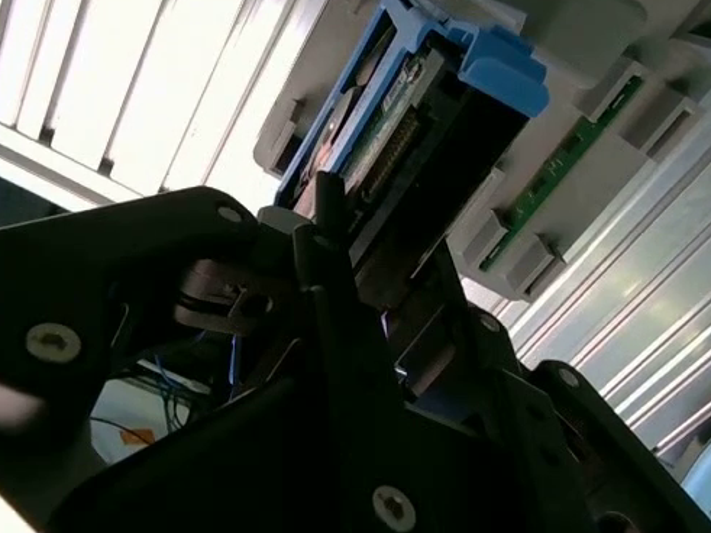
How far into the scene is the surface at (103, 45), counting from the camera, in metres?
0.324 metres.
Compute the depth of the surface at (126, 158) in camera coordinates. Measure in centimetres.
Looks like 35.8 centimetres.
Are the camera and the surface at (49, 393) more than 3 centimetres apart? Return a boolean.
True
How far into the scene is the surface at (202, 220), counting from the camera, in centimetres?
I'd say 10.6 centimetres.
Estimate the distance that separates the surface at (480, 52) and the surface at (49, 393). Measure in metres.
Straight line: 0.101 metres.
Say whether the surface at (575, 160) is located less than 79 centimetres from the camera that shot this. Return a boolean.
True
